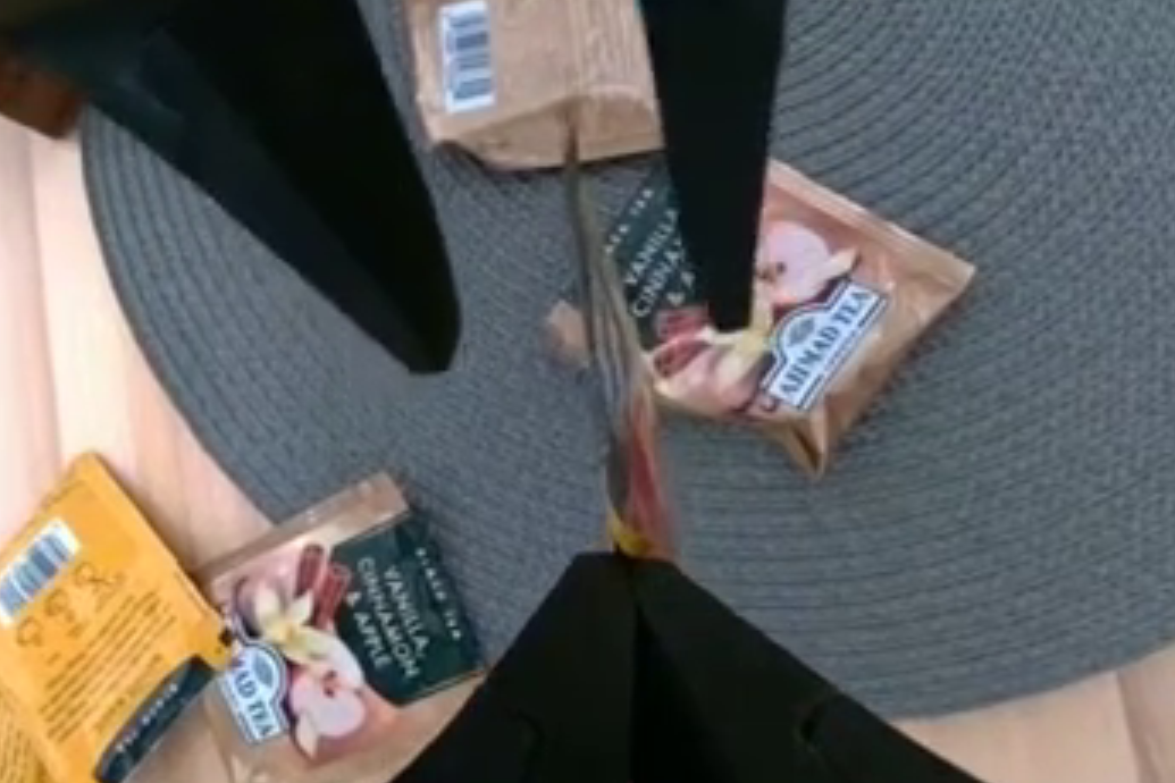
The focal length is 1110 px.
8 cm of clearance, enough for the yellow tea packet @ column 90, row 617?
yes
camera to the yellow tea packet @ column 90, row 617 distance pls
about 28.8 cm
